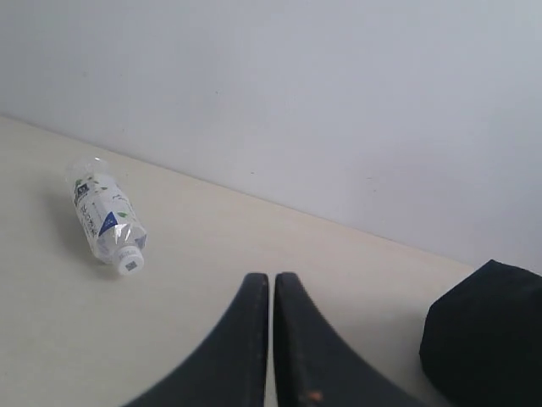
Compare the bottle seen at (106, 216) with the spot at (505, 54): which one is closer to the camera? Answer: the bottle seen at (106, 216)
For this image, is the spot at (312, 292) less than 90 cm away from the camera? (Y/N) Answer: Y
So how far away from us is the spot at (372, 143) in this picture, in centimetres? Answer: 67.6 cm
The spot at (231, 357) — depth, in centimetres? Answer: 7.5 cm
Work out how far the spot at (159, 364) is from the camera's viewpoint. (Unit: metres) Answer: 0.406 m
